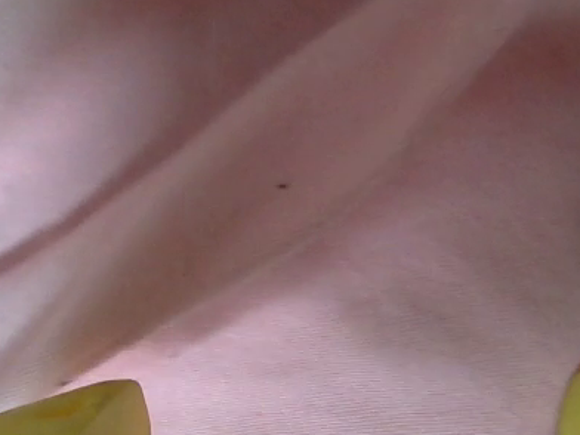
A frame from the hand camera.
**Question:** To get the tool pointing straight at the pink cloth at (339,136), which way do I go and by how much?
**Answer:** left by 4 mm; up by 39 mm

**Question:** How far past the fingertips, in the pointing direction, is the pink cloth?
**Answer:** 18 mm

